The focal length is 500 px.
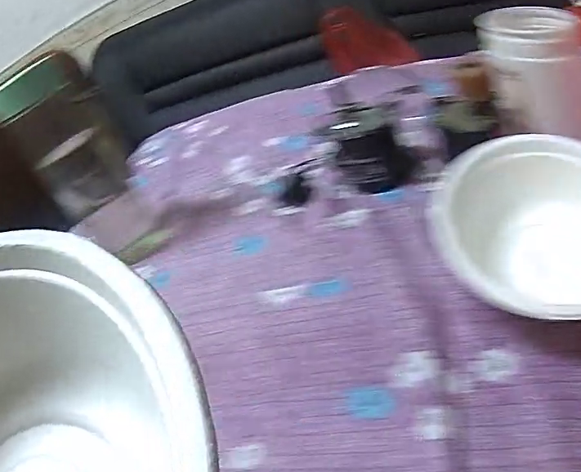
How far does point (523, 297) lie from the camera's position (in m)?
0.229

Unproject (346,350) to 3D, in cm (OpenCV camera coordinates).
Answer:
(3.3, 6.5, 28.7)

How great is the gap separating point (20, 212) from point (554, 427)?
1542mm

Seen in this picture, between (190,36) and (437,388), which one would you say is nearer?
(437,388)

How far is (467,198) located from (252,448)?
19.3 centimetres

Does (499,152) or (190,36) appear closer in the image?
(499,152)

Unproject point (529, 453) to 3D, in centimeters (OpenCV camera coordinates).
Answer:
(11.8, 8.8, 20.0)

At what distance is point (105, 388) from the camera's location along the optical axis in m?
0.128

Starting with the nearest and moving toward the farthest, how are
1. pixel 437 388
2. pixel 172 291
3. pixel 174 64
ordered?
pixel 437 388 → pixel 172 291 → pixel 174 64

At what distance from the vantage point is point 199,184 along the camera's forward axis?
0.539m

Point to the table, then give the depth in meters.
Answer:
(484, 460), 0.205 meters

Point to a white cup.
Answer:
(533,69)

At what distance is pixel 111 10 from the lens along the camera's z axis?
1.667 m

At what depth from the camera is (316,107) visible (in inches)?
23.04

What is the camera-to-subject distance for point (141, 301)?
105mm

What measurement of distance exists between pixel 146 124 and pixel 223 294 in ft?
4.408

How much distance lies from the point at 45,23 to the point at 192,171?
5.291 feet

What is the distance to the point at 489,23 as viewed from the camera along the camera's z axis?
1.169 ft

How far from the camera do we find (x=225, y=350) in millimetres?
320
